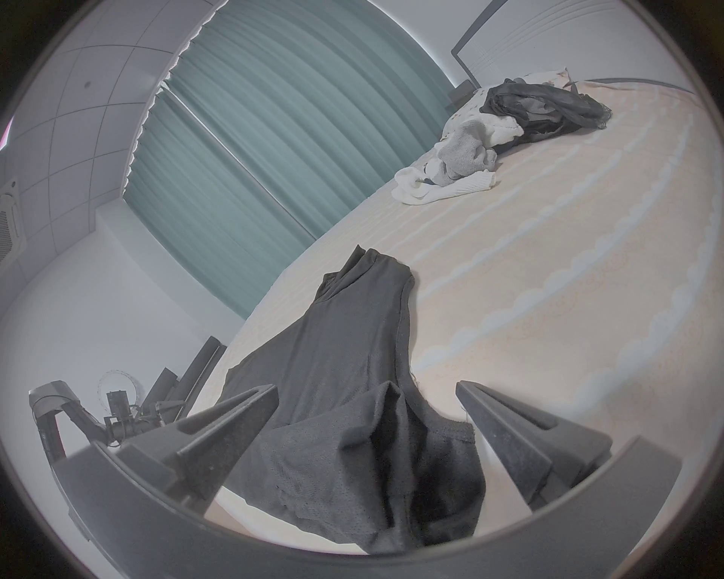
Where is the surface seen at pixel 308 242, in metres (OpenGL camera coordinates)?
(-0.505, 0.447, -1.800)

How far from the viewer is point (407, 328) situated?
0.598ft

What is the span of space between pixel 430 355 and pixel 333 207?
1672mm

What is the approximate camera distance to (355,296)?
30.1 cm

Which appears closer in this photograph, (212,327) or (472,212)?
(472,212)

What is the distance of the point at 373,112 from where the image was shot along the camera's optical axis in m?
1.154

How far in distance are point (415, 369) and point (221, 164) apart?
2.164 m

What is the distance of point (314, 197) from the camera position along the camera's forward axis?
61.32 inches

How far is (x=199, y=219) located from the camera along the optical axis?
164.5cm

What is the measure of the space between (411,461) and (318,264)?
0.698 meters

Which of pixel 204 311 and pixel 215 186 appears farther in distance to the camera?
pixel 204 311

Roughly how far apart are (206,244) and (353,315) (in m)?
2.388

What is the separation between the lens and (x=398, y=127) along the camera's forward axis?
121.2 centimetres

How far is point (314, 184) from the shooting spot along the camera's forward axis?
1.492 metres

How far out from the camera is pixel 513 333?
0.111 metres

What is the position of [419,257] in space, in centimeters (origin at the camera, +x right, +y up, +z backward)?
(8.0, 4.4, -26.0)

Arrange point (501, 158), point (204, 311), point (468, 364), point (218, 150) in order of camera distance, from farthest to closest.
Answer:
point (204, 311)
point (218, 150)
point (501, 158)
point (468, 364)

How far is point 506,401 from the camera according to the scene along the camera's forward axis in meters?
0.063

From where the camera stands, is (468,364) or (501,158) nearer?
(468,364)

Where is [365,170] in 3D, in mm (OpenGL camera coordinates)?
(31, 951, -1415)

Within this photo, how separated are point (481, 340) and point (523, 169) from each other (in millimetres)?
288

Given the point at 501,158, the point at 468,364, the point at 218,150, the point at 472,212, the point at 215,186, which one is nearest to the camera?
the point at 468,364

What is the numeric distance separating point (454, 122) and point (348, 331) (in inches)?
45.45
